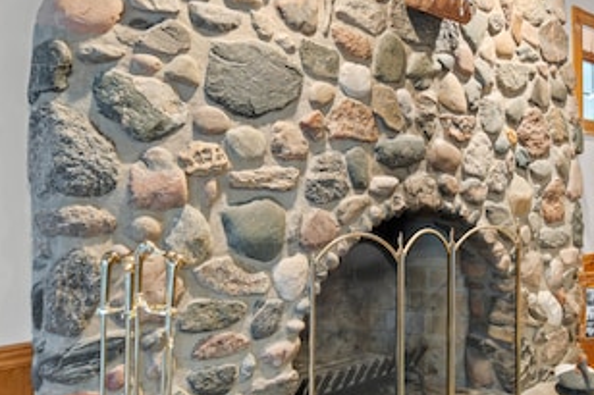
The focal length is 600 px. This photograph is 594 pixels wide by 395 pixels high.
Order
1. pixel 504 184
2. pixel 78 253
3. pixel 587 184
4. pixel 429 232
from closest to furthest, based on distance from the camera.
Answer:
pixel 78 253 < pixel 429 232 < pixel 504 184 < pixel 587 184

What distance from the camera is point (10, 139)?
1531 mm

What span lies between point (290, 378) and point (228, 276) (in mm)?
371

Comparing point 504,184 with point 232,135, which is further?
point 504,184

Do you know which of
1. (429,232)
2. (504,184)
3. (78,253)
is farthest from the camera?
(504,184)

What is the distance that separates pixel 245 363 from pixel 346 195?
1.92 feet

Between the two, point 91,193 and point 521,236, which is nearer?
point 91,193

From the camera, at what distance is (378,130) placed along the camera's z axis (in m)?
1.98

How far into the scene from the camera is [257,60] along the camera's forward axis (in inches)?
67.0

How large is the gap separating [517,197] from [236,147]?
136 centimetres

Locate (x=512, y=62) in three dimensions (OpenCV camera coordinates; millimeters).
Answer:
(920, -577, 2456)

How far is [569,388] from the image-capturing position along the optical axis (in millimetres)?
2440

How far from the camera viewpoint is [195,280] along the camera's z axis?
5.27ft

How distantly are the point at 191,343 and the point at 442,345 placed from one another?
118 centimetres

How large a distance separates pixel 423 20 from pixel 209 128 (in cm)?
95

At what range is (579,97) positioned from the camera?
3047 mm

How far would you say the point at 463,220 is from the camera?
7.43 ft

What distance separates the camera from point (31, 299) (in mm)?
1528

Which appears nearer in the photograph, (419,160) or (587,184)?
(419,160)

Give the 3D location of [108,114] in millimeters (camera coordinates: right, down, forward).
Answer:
(-429, -192, 1502)

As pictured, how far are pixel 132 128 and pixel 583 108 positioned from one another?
2.63 metres

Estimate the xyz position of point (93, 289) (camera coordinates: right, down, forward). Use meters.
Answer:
(-0.46, 0.22, 1.47)

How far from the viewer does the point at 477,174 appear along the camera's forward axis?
7.48 ft
